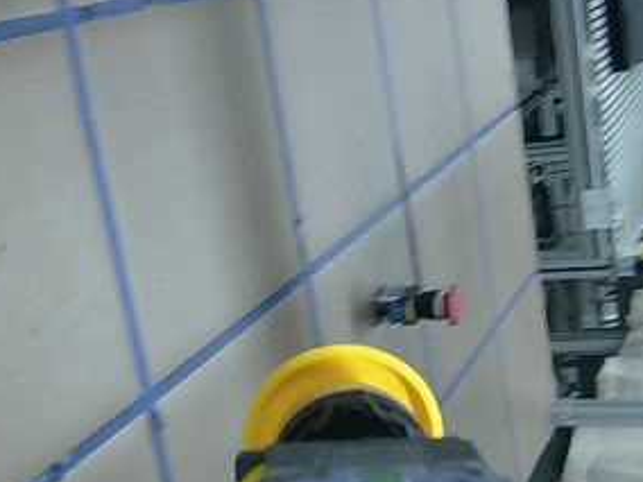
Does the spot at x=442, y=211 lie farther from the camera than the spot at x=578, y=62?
no
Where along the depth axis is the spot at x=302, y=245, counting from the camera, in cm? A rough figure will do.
88 cm
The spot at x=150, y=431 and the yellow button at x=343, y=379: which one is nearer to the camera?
the yellow button at x=343, y=379
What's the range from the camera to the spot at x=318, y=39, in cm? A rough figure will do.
92 cm
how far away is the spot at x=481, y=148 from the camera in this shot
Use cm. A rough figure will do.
135 cm
